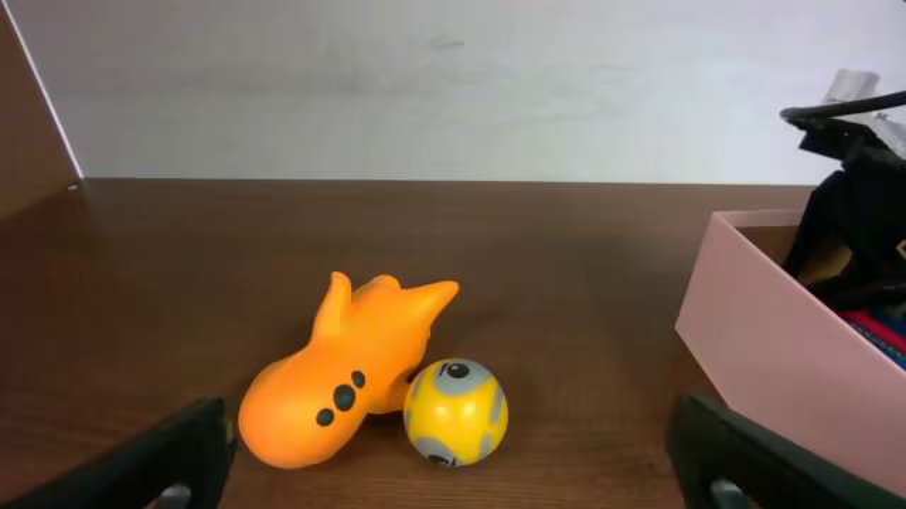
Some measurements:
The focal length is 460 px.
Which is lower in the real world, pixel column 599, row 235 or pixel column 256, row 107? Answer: Pixel column 599, row 235
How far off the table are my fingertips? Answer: About 0.162 metres
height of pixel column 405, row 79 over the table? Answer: About 0.130 metres
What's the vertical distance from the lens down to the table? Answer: About 0.241 metres
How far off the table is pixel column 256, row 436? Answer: About 0.041 metres
